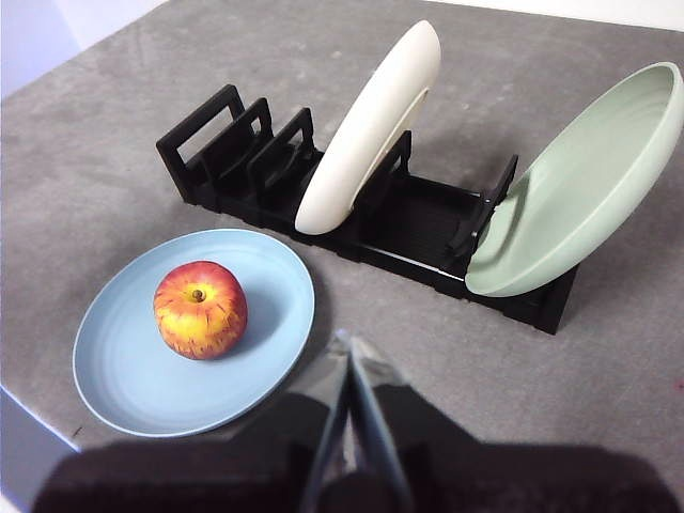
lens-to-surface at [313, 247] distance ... 47.0cm
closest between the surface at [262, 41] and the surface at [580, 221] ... the surface at [580, 221]
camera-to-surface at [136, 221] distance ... 52.2cm
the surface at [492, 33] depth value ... 69.6cm
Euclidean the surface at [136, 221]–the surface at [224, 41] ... 40.1cm
